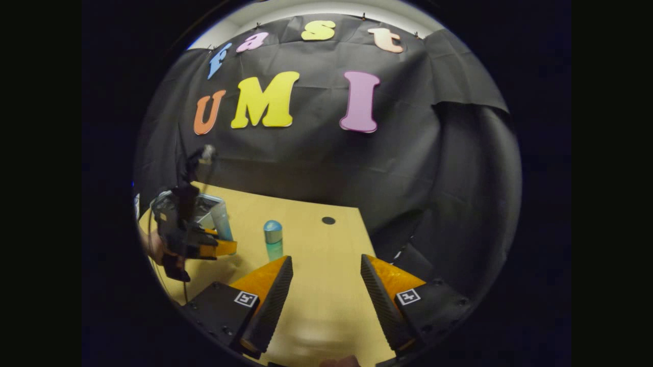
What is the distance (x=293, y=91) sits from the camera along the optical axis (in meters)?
0.558

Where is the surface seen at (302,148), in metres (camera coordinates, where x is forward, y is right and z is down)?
(0.637, -0.103, -0.179)

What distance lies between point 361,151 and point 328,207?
0.299m

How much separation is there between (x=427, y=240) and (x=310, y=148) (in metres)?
0.769

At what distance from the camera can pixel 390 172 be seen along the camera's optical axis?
66.6cm

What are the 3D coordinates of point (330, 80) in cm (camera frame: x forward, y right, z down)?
(53.4, 1.2, -50.0)

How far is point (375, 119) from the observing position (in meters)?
0.590

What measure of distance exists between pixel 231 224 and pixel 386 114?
0.764 meters

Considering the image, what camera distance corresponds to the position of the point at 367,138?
0.619 m

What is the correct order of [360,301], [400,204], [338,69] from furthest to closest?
1. [400,204]
2. [338,69]
3. [360,301]

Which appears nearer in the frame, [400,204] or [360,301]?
[360,301]

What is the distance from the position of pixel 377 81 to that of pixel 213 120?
2.690ft

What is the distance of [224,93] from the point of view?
564mm

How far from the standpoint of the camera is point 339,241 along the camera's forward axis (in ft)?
1.507

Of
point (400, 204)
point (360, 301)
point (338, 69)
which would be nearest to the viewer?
point (360, 301)

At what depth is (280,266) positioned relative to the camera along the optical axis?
0.381ft

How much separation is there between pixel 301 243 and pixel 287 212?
0.199 metres

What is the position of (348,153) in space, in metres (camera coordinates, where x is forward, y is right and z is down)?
(0.642, 0.084, -0.155)

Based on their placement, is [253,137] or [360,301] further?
[253,137]

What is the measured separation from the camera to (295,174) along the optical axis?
0.685 meters

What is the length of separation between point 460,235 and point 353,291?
22.33 inches

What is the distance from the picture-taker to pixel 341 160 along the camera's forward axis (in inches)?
25.78

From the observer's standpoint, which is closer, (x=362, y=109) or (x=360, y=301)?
(x=360, y=301)
